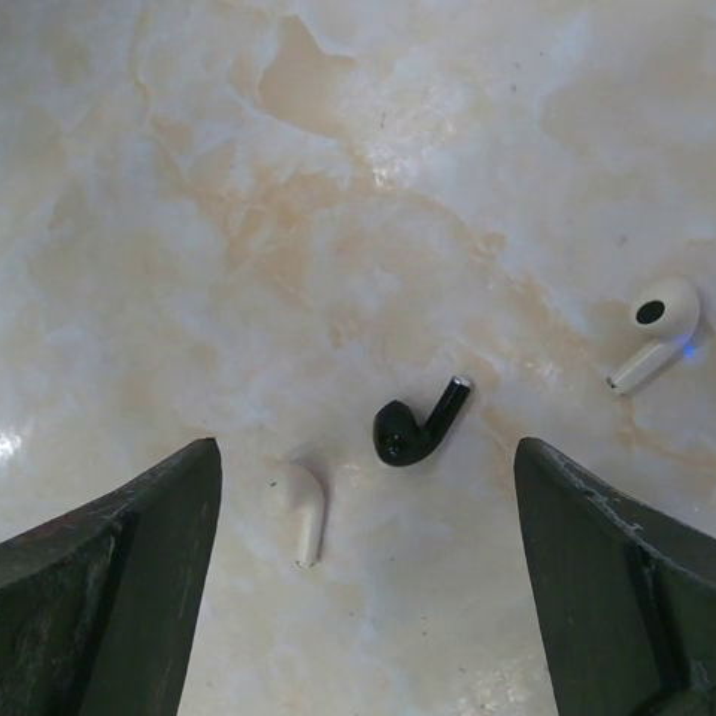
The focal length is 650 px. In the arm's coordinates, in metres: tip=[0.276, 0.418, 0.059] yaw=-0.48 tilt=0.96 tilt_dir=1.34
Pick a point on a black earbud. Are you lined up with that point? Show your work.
Black earbud: pixel (404, 439)
Where the gripper would land if lowered straight down: (407, 441)
Gap right in the image ≈ -0.001 m
Gap up in the image ≈ 0.000 m
Image right, in the arm's axes = (cos(yaw), sin(yaw)) = (cos(-0.48), sin(-0.48)) = (0.887, -0.462)
Image up, in the arm's axes = (-sin(yaw), cos(yaw)) = (0.462, 0.887)
Move = gap right × image right + gap up × image up = -0.001 × (0.887, -0.462) + 0.000 × (0.462, 0.887) = (-0.001, 0.000) m
New position = tip + move = (0.276, 0.418) + (-0.001, 0.000) = (0.275, 0.418) m
Length of the move = √((-0.001)² + 0.000²) = 0.001 m
Lined up (within 0.02 m)? 0.001 < 0.02, so yes
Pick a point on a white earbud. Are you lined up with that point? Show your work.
White earbud: pixel (667, 305)
Where the gripper would land if lowered straight down: (407, 441)
Gap right in the image ≈ 0.066 m
Gap up in the image ≈ 0.034 m
Image right, in the arm's axes = (cos(yaw), sin(yaw)) = (cos(-0.48), sin(-0.48)) = (0.887, -0.462)
Image up, in the arm's axes = (-sin(yaw), cos(yaw)) = (0.462, 0.887)
Move = gap right × image right + gap up × image up = 0.066 × (0.887, -0.462) + 0.034 × (0.462, 0.887) = (0.074, 0.000) m
New position = tip + move = (0.276, 0.418) + (0.074, 0.000) = (0.350, 0.418) m
Length of the move = √(0.074² + 0.000²) = 0.074 m
Lined up (within 0.02 m)? 0.074 ≥ 0.02, so no
